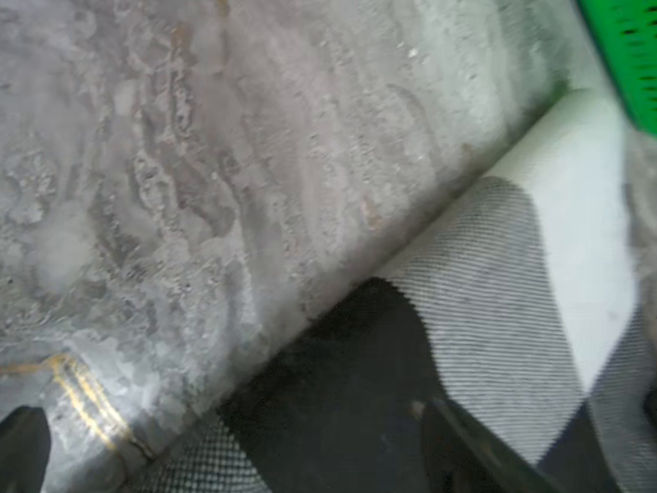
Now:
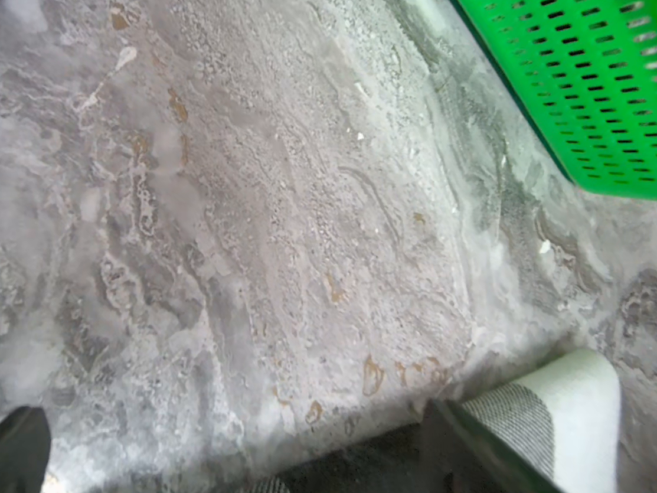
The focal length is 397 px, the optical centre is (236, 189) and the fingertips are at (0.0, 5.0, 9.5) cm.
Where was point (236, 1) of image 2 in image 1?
out of view
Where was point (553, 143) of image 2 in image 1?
[626, 83]
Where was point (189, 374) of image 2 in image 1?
[219, 282]
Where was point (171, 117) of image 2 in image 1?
[212, 10]
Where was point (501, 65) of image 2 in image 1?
out of view
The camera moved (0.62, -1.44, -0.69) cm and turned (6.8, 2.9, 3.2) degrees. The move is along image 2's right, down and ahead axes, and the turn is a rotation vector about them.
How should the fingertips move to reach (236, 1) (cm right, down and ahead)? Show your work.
Same point in image 1: out of view, so can't triangulate
Depth ≈ 15.8 cm
Right of the camera ≈ 0.0 cm
Down from the camera ≈ -7.0 cm
Offset = (right, down, depth) - fingertips = (0.0, -7.0, 15.8) - (0.0, 5.0, 9.5) = (0.0, -12.0, 6.3) cm
Between the fingers? no
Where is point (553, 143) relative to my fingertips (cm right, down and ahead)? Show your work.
Same point in image 1: (626, 83)
Lens distortion: small, but non-square pixels can throw off triangulation
Depth ≈ 23.5 cm
Right of the camera ≈ 18.9 cm
Down from the camera ≈ -2.6 cm
Offset = (right, down, depth) - fingertips = (18.9, -2.6, 23.5) - (0.0, 5.0, 9.5) = (18.9, -7.6, 14.0) cm
Between the fingers? no
